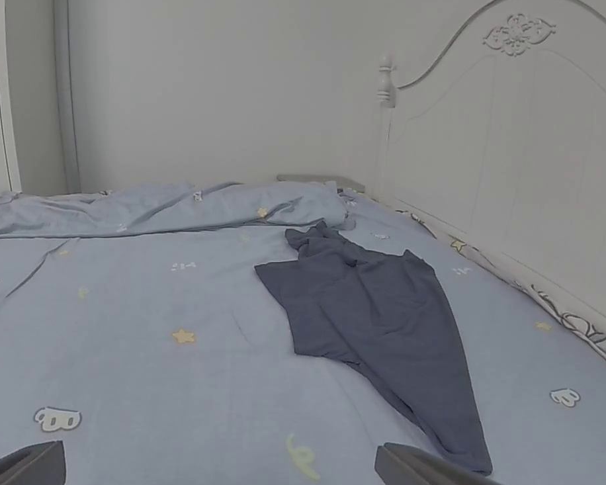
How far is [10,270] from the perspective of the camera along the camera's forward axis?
0.531m

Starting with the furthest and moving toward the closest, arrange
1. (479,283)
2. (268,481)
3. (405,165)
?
(405,165), (479,283), (268,481)

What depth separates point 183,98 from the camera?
1.681 m

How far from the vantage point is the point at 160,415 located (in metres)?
0.290

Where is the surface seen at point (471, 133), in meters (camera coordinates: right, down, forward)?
(0.461, -0.293, 0.907)

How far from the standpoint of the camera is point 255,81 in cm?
174.8

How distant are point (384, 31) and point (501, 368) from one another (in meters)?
1.395

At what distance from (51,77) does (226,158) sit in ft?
3.418

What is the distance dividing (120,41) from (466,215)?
1762mm

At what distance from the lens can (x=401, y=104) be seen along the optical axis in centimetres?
125.2

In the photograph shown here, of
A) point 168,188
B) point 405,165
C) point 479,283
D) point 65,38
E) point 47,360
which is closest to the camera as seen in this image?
point 47,360

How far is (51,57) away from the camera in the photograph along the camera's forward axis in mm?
1359

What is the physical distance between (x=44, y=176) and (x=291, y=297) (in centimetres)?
151.5

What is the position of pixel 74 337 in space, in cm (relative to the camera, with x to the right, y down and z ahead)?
(-30.4, 12.6, 37.9)

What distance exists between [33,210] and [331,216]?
87.9 centimetres

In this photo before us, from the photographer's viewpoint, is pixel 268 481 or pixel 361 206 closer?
pixel 268 481

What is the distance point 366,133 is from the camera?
1.589 meters

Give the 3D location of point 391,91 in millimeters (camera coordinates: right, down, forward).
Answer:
(362, -587, 1329)

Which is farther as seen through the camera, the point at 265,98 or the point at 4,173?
the point at 265,98

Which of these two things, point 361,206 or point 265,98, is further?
point 265,98

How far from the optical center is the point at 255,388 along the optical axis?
35.4 cm

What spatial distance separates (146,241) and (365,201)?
83.9 cm

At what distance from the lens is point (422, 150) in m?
1.139
